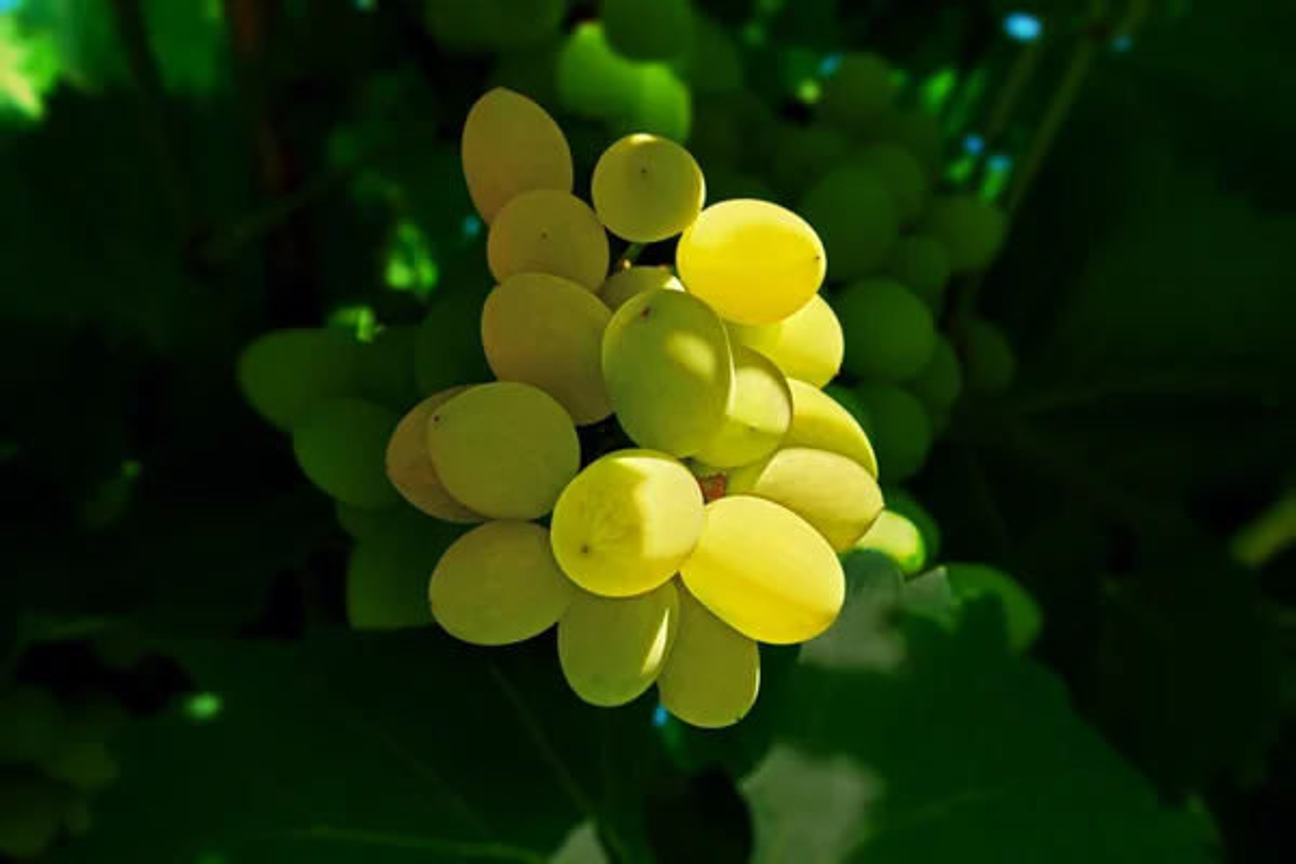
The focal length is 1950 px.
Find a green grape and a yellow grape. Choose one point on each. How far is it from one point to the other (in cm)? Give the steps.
Green grape: at (668, 370), depth ≈ 27.8 cm
Yellow grape: at (765, 571), depth ≈ 28.3 cm
Gap in the image plane ≈ 3.2 cm
Depth gap = 28.3 - 27.8 = 0.5 cm
Distance = √(gap in the image plane² + depth gap²) = √(3.2² + 0.5²) = 3.2 cm
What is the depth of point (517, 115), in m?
0.306
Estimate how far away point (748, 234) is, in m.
0.298
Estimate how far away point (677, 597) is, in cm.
29.8
